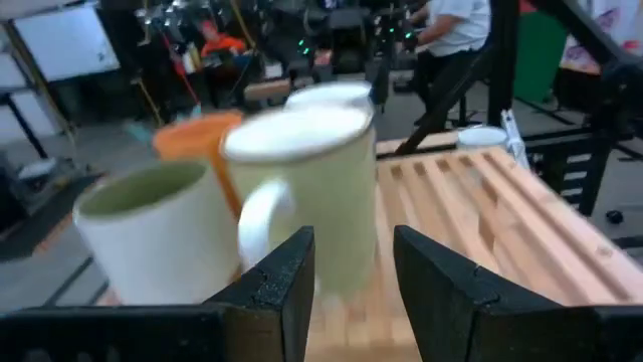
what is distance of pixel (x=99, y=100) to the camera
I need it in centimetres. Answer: about 336.3 centimetres
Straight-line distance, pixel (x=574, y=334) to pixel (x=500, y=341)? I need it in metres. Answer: about 0.016 metres
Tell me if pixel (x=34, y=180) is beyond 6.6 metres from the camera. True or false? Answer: false
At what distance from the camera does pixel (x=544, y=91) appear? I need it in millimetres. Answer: about 2742 millimetres
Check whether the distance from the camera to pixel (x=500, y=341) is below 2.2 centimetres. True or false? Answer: false
